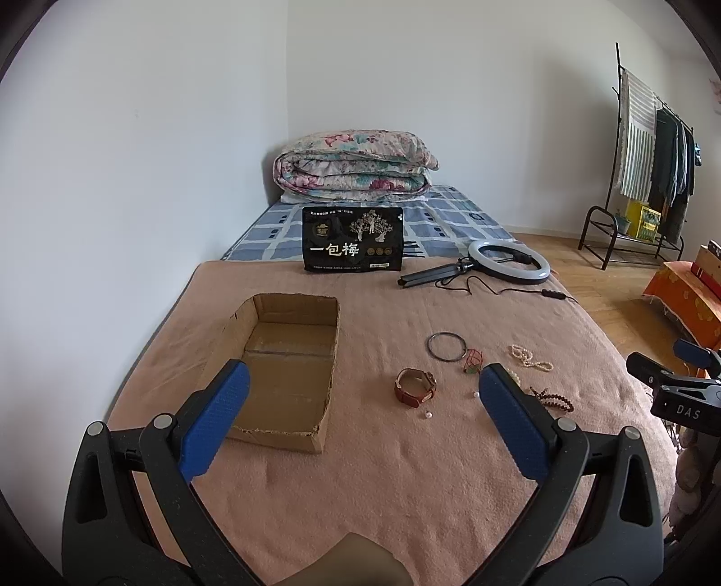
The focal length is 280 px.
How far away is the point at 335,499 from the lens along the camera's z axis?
0.794 ft

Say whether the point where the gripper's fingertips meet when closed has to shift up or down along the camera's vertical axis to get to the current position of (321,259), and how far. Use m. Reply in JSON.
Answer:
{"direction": "up", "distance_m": 0.092}

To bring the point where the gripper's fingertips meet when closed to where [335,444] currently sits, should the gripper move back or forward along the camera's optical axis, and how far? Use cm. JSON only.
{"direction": "forward", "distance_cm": 17.5}

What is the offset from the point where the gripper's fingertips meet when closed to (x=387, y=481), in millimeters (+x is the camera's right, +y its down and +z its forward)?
(31, 194, 131)

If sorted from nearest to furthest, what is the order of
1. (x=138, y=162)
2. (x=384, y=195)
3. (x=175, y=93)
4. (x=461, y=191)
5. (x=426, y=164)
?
1. (x=138, y=162)
2. (x=175, y=93)
3. (x=426, y=164)
4. (x=384, y=195)
5. (x=461, y=191)

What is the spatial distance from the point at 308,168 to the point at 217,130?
1.657 ft

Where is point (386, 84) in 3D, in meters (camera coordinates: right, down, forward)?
(0.150, -1.174, 1.329)

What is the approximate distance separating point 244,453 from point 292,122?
1.674m

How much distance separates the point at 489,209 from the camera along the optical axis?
5.743 feet

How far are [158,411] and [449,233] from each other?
0.955 meters

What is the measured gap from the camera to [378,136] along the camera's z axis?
110.5 cm

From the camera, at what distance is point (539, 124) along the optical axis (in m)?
1.392

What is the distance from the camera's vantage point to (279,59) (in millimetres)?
1093

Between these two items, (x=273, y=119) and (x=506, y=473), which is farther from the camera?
(x=273, y=119)

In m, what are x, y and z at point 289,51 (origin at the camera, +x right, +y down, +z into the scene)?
(-0.428, -1.387, 1.183)

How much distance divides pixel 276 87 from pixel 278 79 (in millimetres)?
64

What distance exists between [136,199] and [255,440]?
48.1 cm

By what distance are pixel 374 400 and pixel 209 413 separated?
31.9 centimetres

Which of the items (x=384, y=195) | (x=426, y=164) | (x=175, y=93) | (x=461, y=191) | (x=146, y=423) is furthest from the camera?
(x=461, y=191)

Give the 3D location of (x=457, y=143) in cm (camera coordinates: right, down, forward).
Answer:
(60.6, -88.3, 152.0)

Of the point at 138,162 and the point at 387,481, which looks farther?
the point at 138,162

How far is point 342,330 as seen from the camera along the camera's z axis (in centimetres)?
49.2

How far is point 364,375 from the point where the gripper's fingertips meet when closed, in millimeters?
294

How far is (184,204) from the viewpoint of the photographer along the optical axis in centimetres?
56.8

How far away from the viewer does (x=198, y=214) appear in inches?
25.29

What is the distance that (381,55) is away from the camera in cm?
122.3

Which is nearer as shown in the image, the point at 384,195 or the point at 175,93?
the point at 175,93
